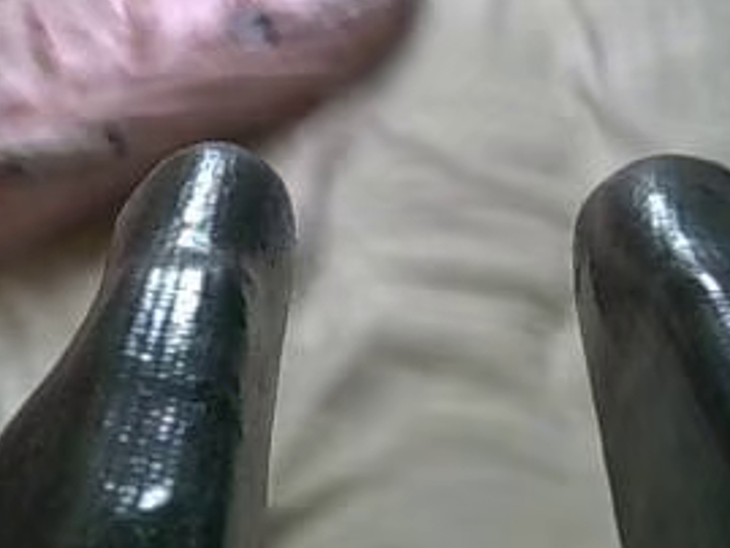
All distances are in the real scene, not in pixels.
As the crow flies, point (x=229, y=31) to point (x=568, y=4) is 28.8 cm.
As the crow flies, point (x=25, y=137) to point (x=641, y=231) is 59.8 cm.
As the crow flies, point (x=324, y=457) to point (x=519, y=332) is 12.6 cm.
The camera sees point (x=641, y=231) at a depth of 9.0 cm.
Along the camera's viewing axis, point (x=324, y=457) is 48.9 cm out.
